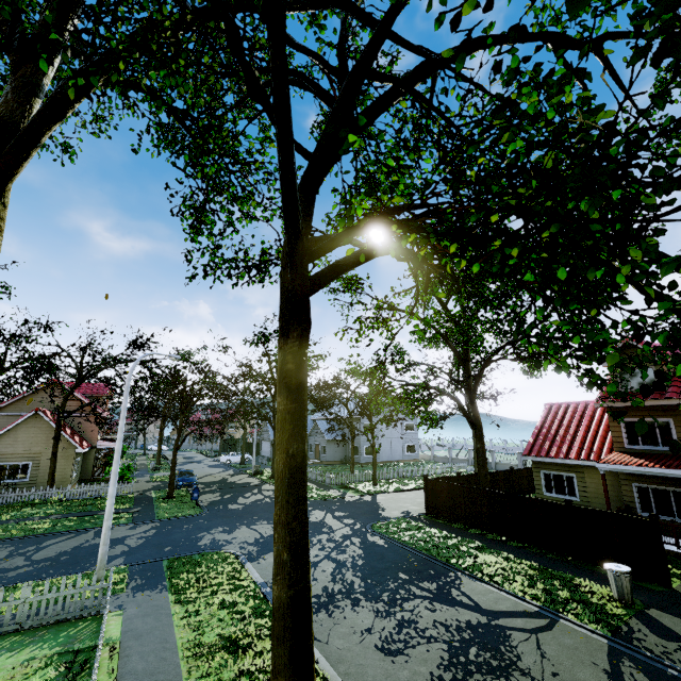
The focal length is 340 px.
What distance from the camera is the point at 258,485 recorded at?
31688 mm

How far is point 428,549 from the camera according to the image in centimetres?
1533

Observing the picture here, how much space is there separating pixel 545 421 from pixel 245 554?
19914mm

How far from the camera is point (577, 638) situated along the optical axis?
895cm

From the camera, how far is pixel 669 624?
30.9ft

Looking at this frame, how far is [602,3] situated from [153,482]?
41.6 m

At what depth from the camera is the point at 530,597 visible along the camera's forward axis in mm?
11086

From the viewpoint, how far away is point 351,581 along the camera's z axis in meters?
12.2

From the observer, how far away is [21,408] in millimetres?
31016

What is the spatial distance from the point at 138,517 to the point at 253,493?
362 inches

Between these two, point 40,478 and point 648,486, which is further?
point 40,478

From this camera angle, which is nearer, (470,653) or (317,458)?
(470,653)

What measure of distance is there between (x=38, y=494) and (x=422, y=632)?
99.6ft

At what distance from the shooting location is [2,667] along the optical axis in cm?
773

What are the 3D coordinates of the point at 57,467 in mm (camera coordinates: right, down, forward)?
(-22907, 10310, 27609)

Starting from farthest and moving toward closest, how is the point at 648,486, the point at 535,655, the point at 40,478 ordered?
the point at 40,478, the point at 648,486, the point at 535,655

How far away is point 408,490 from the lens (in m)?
29.4

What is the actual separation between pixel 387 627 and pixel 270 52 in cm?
1278

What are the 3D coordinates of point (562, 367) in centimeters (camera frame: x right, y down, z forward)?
(380, 46, 583)

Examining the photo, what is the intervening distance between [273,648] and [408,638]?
523 cm

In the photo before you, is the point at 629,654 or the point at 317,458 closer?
the point at 629,654

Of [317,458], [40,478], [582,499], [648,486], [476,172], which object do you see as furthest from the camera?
[317,458]

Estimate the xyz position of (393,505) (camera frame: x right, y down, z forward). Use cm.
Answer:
(364, 1145, 2356)
